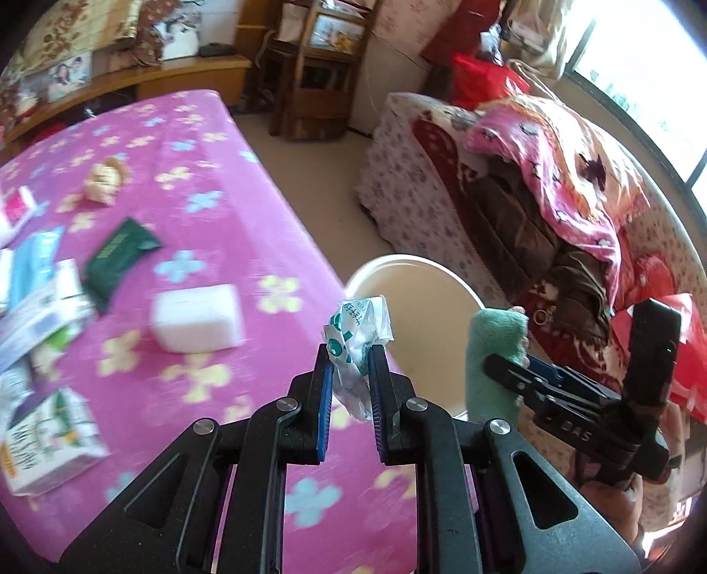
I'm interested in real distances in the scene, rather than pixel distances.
The vector from point (373,173) to point (294,509) has a length of 956mm.
For point (543,357) versus point (482,92), closer to the camera is point (543,357).
From the lens, point (537,218) is about 513mm away.
In the depth comparison of point (260,319) and point (294,509), the closer one is point (294,509).
Point (462,148) sits 574mm from the camera.
